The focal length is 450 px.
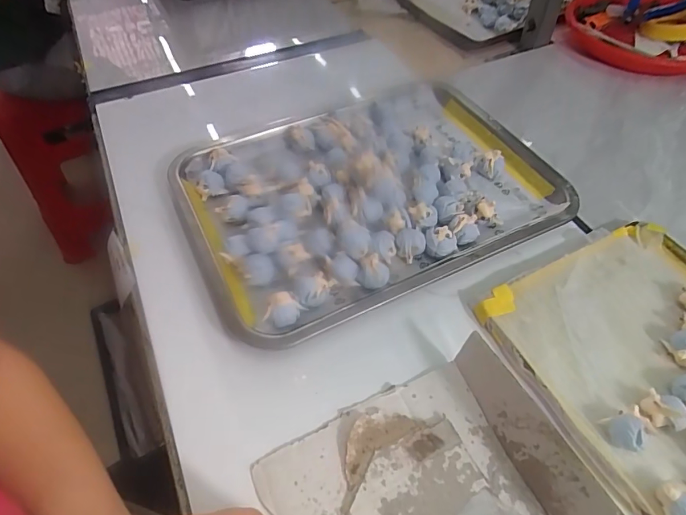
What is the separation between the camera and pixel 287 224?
404mm

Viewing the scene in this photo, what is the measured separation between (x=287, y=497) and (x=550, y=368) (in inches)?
8.47

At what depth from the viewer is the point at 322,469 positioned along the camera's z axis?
0.30 meters

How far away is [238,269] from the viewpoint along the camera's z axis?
39.0 centimetres

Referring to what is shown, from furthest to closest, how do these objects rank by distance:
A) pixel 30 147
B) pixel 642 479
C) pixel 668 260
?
pixel 30 147 > pixel 668 260 > pixel 642 479

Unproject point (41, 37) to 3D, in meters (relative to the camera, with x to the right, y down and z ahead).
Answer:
(-0.597, -0.436, 0.894)

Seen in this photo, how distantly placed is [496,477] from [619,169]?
0.37 metres

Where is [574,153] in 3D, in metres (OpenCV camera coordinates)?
(0.261, -0.117, 0.509)

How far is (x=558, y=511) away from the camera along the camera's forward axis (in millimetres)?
275

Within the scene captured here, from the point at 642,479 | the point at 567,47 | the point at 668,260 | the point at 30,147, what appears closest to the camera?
the point at 642,479

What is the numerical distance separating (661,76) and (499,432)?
59.6 cm

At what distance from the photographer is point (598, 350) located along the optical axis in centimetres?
35.9

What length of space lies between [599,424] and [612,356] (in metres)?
0.06

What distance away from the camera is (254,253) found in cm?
39.3

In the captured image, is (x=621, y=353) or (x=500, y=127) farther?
(x=500, y=127)

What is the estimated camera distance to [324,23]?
101.0 centimetres

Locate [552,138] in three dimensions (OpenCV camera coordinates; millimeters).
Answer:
(245, -139, 527)

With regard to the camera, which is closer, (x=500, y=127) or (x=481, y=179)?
(x=481, y=179)

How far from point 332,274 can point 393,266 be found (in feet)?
0.21

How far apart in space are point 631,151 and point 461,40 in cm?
31.3

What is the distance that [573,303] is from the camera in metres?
0.38

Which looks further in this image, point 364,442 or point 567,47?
point 567,47

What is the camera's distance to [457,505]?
0.29 meters
